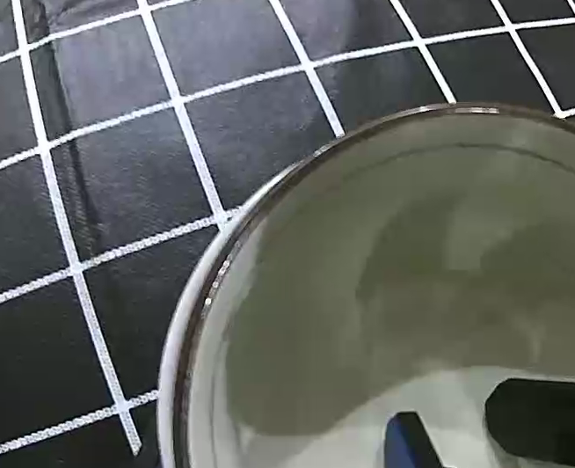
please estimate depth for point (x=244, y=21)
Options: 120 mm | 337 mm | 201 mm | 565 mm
201 mm

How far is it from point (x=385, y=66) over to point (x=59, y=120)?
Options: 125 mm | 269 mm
125 mm

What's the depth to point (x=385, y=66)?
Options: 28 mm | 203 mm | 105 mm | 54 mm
203 mm

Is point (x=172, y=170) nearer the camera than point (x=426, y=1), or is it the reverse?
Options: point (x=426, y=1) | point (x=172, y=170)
point (x=172, y=170)

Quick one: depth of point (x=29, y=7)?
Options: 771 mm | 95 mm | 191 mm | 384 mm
191 mm

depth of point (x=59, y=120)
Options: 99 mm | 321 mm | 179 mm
179 mm

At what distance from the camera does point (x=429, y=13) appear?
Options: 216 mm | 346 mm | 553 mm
216 mm

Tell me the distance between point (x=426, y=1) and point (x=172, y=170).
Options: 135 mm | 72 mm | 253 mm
135 mm

